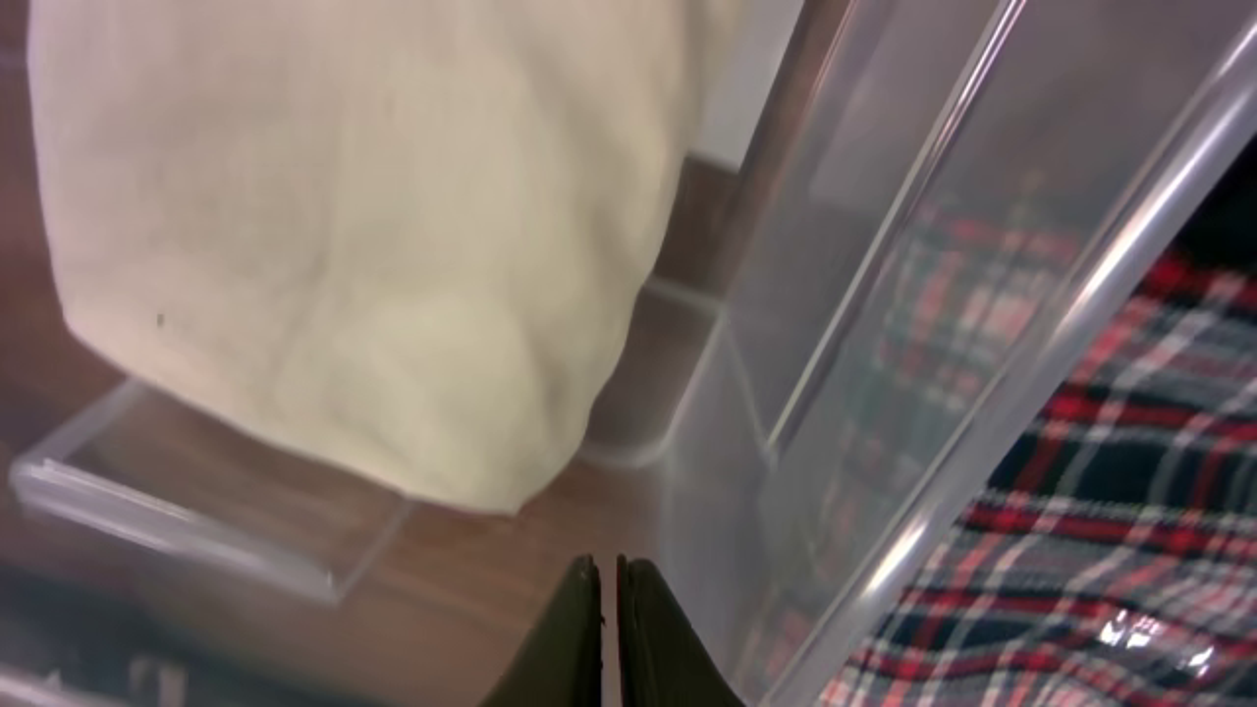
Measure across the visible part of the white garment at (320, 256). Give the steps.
Actual size ≈ 16.8 cm
Opposite edges: (54, 256), (655, 256)
Size in the image = 655 - 54 = 601 px
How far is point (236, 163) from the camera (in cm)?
15.7
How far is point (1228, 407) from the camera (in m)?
0.157
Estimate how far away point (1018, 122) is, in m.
0.171
